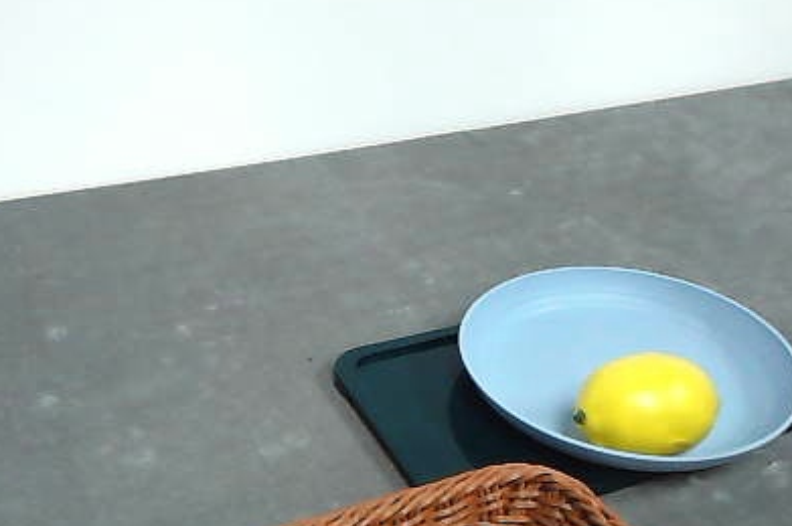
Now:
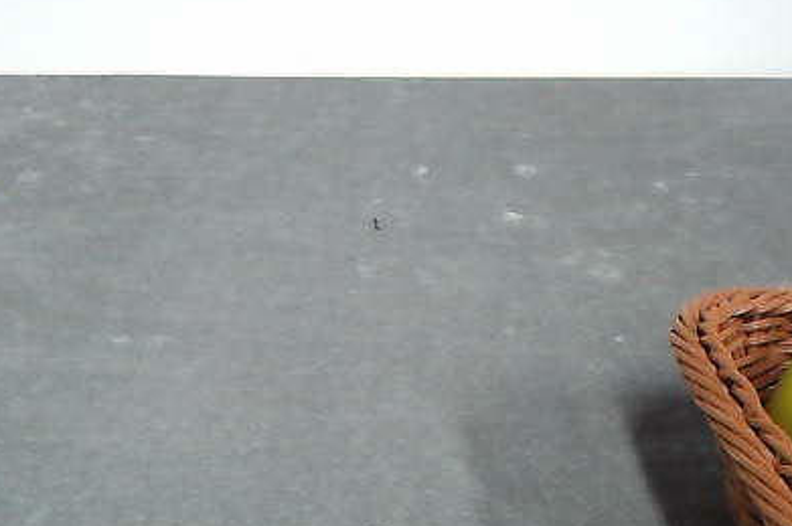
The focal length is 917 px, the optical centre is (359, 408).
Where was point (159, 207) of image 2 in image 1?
out of view
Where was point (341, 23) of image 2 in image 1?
out of view
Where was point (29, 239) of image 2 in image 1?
out of view
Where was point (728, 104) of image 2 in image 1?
[237, 204]
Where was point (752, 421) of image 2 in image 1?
out of view
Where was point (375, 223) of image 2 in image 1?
out of view
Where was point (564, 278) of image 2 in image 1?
[101, 475]
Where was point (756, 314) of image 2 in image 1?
out of view
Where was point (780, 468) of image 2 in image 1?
out of view
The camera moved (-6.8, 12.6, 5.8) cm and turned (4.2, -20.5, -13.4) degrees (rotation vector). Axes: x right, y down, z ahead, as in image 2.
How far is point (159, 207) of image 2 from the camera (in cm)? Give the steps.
Same point in image 1: out of view, so can't triangulate
Depth ≈ 52.3 cm
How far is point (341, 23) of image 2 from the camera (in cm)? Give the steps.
Same point in image 1: out of view, so can't triangulate
Depth ≈ 71.4 cm
